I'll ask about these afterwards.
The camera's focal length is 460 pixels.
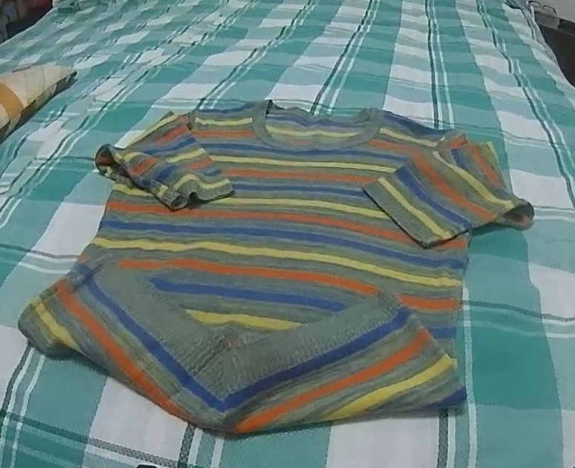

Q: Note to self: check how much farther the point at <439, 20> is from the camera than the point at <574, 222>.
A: Around 28.1 inches, I think.
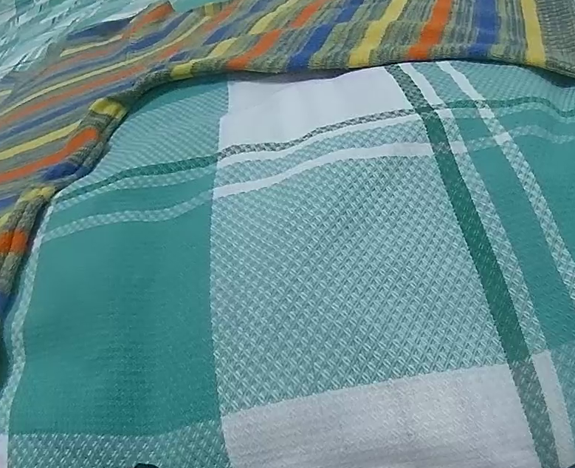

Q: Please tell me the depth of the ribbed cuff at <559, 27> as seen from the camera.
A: Estimated at 7.6 inches.
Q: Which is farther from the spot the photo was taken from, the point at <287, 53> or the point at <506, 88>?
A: The point at <287, 53> is the farther one.
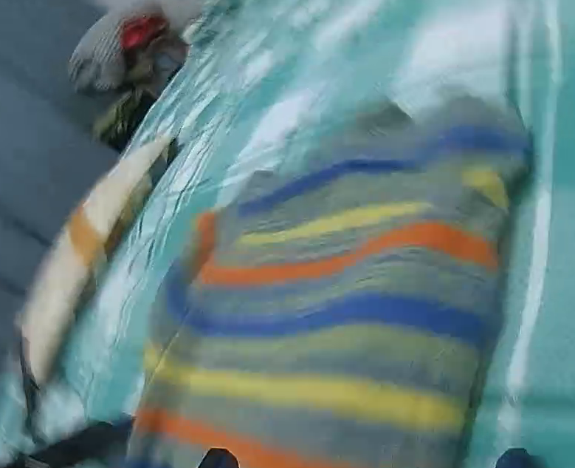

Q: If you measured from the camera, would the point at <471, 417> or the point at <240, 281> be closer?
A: The point at <471, 417>.
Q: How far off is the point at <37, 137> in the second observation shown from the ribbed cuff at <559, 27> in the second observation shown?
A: ~11.4 inches
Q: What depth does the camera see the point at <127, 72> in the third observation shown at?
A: Maybe 79.8 inches.
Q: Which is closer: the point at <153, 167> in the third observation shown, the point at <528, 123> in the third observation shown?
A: The closer one is the point at <528, 123> in the third observation shown.
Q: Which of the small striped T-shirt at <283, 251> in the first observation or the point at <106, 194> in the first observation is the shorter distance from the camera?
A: The small striped T-shirt at <283, 251> in the first observation sits closer.
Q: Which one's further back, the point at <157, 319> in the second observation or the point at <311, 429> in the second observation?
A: The farther one is the point at <157, 319> in the second observation.
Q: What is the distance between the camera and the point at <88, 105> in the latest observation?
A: Close to 80.3 inches.
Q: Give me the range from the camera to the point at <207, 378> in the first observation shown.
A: 11.4 inches.
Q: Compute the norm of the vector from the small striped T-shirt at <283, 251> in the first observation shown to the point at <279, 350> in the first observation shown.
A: Looks like 5.1 inches.
